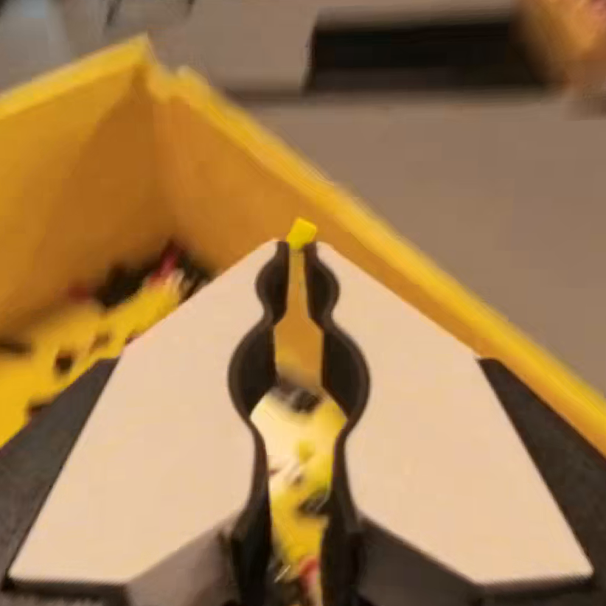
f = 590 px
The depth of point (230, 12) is 50 centimeters.
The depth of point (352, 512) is 7 centimeters.
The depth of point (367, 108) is 41 centimeters.
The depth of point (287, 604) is 22 centimeters.
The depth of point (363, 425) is 8 centimeters.
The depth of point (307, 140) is 39 centimeters.
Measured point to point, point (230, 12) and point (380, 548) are 51 centimeters apart.
